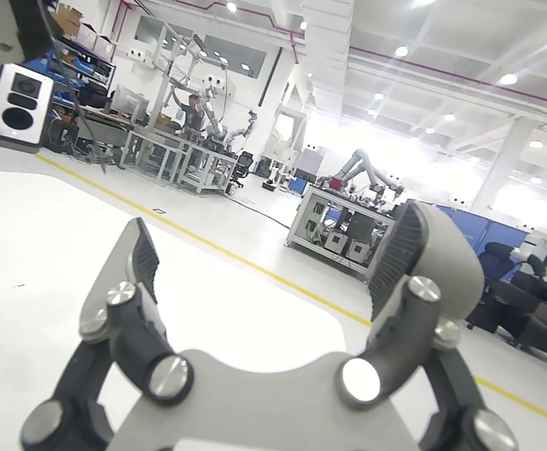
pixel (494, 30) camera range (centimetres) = 405
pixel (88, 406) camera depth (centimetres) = 7
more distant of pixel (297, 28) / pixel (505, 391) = pixel (297, 28)
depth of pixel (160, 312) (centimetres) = 44
